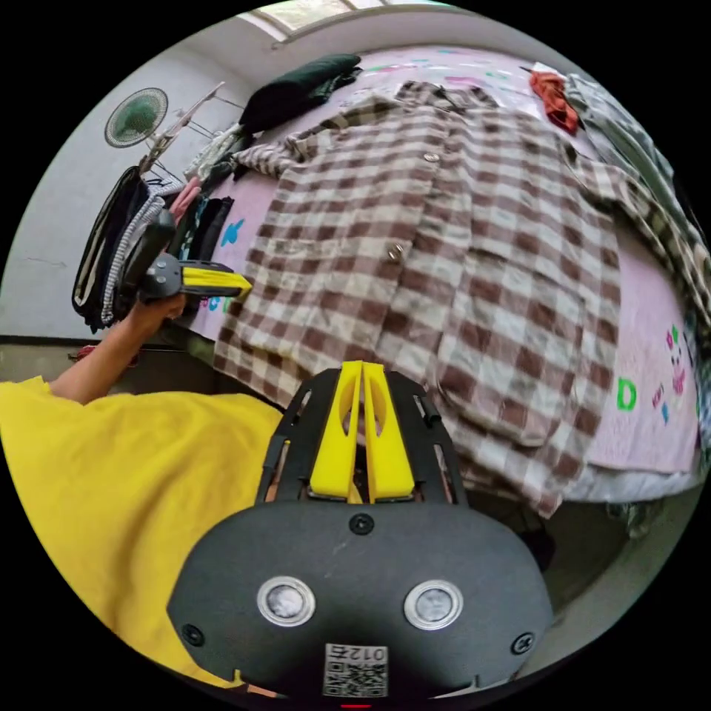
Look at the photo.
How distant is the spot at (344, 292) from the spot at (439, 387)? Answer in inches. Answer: 7.3 in
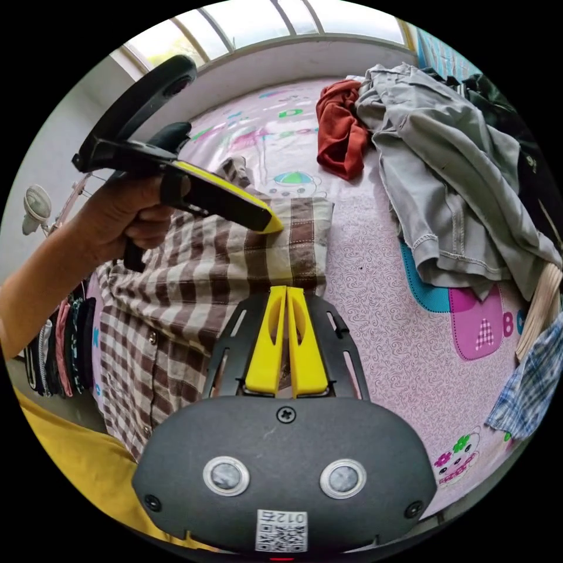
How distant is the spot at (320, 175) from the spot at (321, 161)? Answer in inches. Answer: 1.1 in
